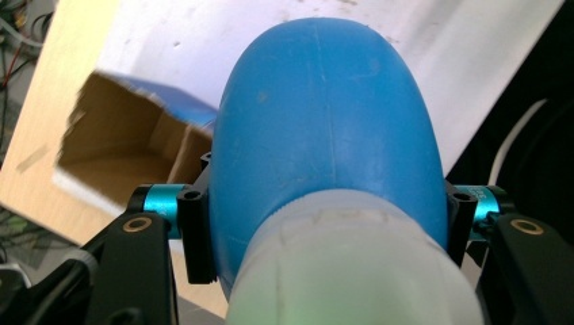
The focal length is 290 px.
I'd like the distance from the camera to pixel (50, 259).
About 1.209 m.
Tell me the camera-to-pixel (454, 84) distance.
About 0.385 m.
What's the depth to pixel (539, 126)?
About 0.444 m.
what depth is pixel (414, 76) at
About 0.386 m.
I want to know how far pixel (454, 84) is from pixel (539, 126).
About 0.182 m.
